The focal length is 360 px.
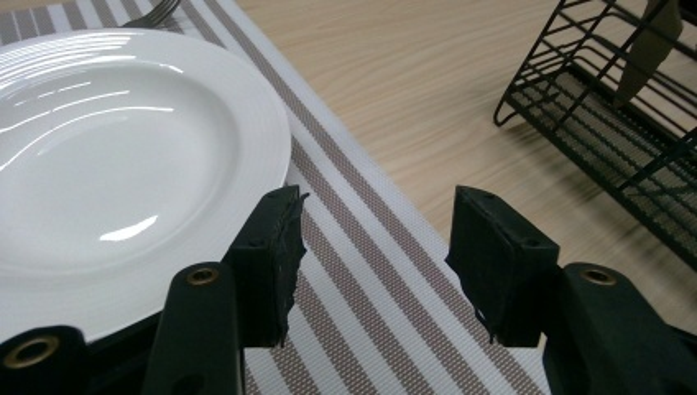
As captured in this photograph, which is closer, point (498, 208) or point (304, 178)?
point (498, 208)

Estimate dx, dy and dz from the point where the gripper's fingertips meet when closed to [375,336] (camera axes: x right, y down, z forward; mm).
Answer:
(4, 63, 67)

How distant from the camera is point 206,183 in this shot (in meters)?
0.213

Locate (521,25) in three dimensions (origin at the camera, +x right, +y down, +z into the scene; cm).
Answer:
(18.4, -18.3, 37.7)

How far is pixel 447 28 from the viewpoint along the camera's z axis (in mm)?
357

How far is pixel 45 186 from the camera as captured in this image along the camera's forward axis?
0.203 m

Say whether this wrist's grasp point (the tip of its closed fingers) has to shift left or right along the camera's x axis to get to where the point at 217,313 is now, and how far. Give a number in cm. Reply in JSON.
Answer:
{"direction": "left", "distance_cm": 3.1}

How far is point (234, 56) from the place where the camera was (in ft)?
0.784

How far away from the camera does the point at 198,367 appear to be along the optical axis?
4.9 centimetres

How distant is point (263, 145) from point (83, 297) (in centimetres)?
11.0

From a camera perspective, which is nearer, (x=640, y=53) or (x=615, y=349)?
(x=615, y=349)

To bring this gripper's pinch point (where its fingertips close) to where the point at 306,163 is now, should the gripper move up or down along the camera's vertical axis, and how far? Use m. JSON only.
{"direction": "up", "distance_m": 0.030}

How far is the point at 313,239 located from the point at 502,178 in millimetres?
140

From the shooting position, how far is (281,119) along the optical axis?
0.690 ft

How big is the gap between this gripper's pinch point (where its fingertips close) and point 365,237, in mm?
100

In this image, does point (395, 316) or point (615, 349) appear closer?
point (615, 349)

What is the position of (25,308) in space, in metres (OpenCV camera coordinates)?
(-0.132, 0.045, 0.145)

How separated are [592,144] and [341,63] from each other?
212 mm

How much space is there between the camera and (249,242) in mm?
75

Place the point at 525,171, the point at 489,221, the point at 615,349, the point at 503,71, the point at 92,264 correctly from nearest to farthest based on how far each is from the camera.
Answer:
the point at 615,349 → the point at 489,221 → the point at 92,264 → the point at 525,171 → the point at 503,71

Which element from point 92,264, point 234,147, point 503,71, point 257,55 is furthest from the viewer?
point 503,71

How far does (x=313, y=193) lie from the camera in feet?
0.743

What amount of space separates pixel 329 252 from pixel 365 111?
0.123 m

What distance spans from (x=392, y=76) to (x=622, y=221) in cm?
20.1

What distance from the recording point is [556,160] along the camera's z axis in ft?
0.873

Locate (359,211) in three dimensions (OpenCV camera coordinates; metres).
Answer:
(0.007, 0.008, 0.222)
